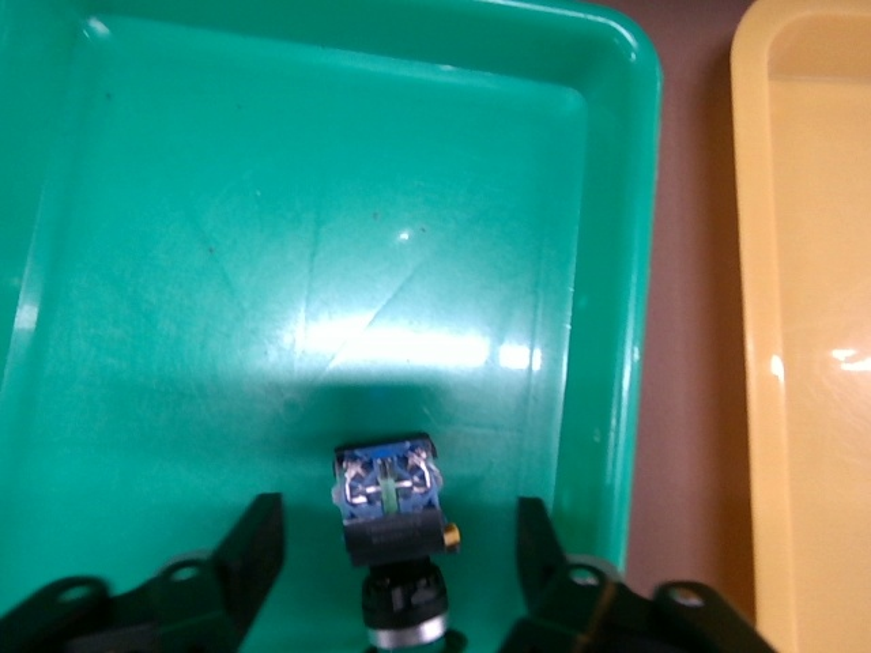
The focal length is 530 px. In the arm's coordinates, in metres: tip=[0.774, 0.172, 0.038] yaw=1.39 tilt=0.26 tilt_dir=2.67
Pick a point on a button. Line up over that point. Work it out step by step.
Button: at (389, 495)
Going straight down, the gripper lands at: (403, 514)
Gap right in the image ≈ -0.005 m
Gap up in the image ≈ 0.005 m
Image right, in the arm's axes = (cos(yaw), sin(yaw)) = (cos(1.39), sin(1.39)) = (0.180, 0.984)
Image up, in the arm's axes = (-sin(yaw), cos(yaw)) = (-0.984, 0.180)
Move = gap right × image right + gap up × image up = -0.005 × (0.180, 0.984) + 0.005 × (-0.984, 0.180) = (-0.006, -0.004) m
Goal = tip + move = (0.774, 0.172) + (-0.006, -0.004) = (0.768, 0.168) m
Length of the move = √((-0.006)² + (-0.004)²) = 0.007 m
Lined up already (within 0.02 m)? 0.007 < 0.02, so yes
